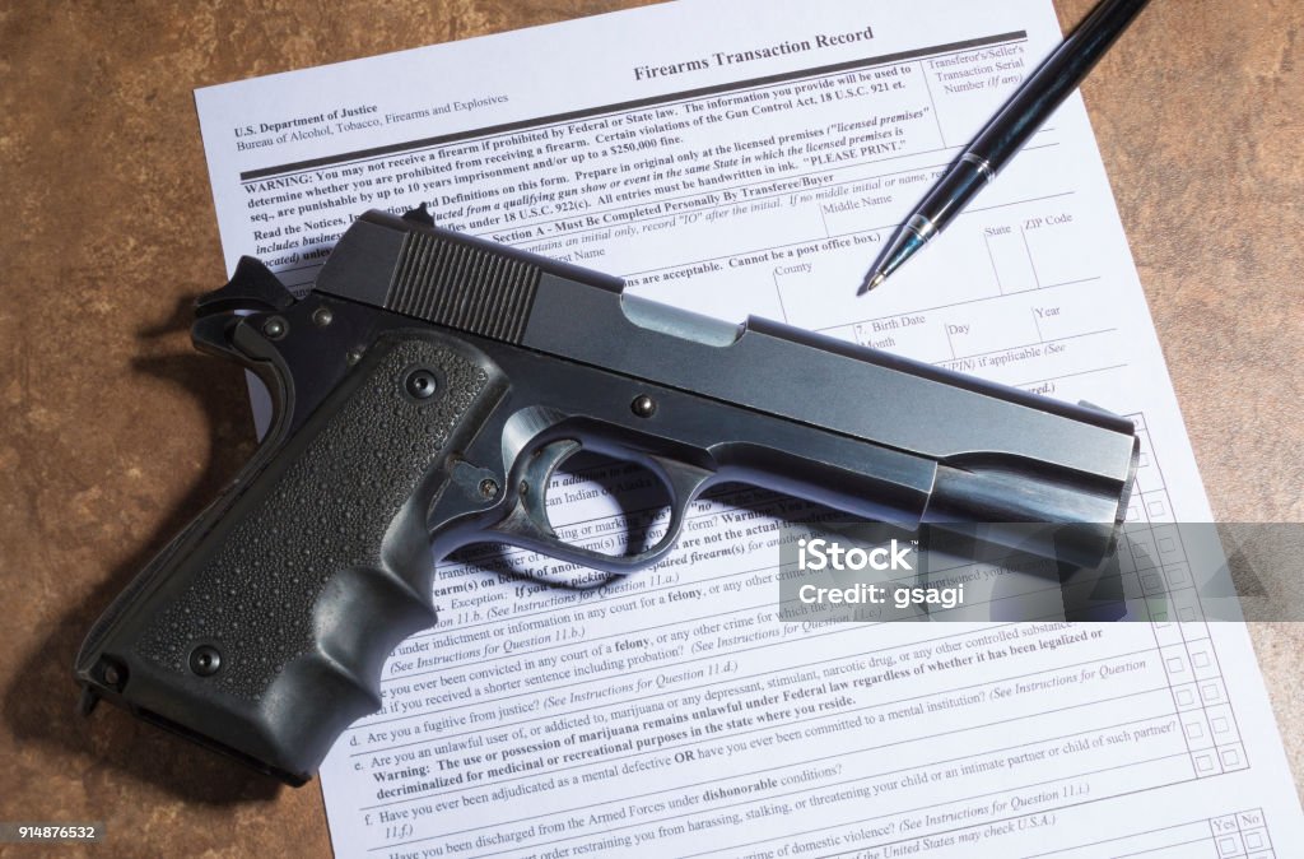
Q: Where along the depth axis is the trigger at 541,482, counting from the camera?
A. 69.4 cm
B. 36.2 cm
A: B
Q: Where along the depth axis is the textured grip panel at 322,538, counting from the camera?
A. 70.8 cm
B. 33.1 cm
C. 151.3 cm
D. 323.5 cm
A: B
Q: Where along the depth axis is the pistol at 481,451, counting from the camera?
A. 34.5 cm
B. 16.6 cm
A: A
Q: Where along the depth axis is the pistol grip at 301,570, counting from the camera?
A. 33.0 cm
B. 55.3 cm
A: A
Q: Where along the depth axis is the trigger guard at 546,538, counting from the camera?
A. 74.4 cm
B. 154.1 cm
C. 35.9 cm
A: C
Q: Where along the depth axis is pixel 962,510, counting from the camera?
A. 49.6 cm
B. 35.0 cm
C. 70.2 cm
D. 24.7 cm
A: B
